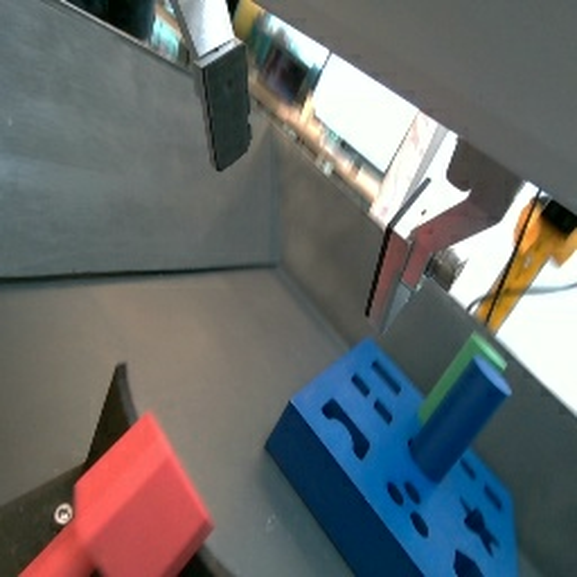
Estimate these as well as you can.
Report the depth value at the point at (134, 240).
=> 39.3 cm.
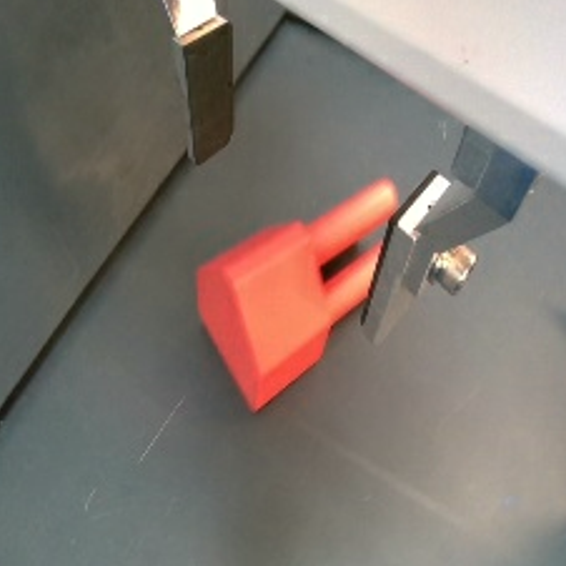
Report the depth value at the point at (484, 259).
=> 24.0 cm.
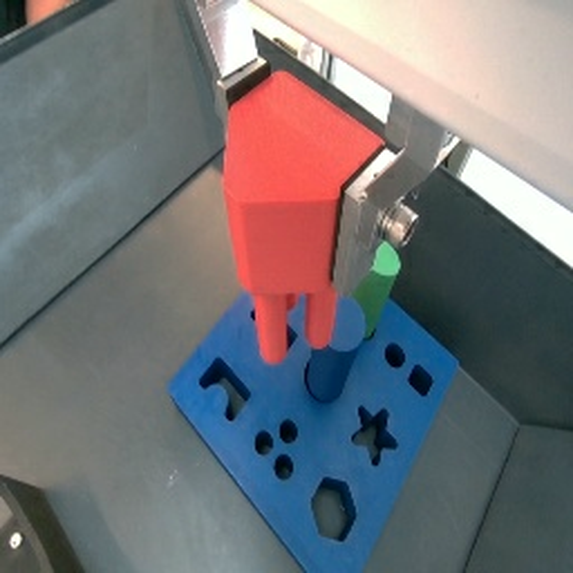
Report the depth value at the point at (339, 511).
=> 36.8 cm.
